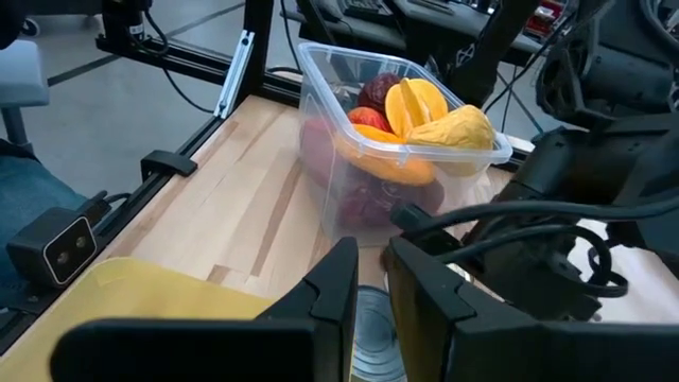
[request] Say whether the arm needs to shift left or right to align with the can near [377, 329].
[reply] Right.
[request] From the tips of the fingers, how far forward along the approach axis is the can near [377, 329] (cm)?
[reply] 13.6 centimeters.
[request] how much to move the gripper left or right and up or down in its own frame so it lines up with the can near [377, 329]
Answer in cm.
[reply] 2.1 centimeters to the right and 15.4 centimeters down.
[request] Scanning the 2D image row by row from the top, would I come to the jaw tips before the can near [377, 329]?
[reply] Yes.
